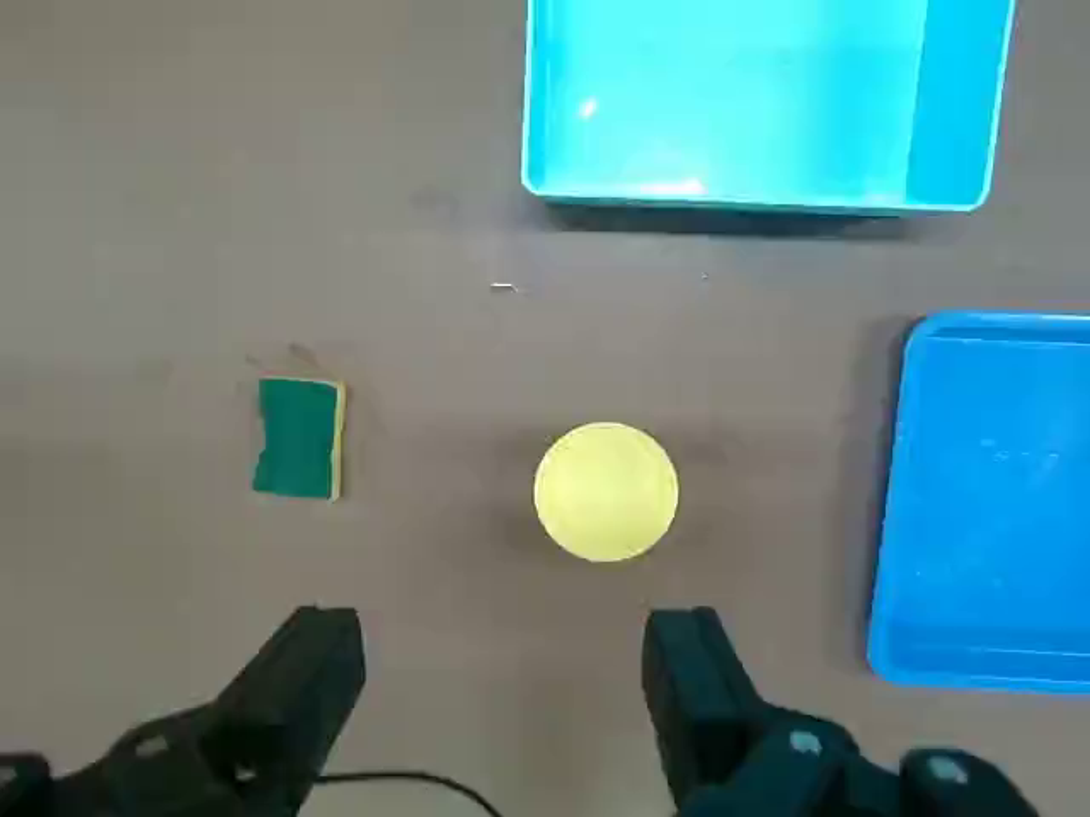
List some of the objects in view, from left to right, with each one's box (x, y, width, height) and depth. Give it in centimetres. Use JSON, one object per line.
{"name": "green sponge", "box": [252, 378, 94, 124], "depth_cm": 58.0}
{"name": "blue plastic tray", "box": [523, 0, 490, 213], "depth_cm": 52.3}
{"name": "yellow round disc", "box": [535, 422, 143, 140], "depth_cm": 54.7}
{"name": "blue plastic tray", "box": [869, 313, 221, 380], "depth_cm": 58.1}

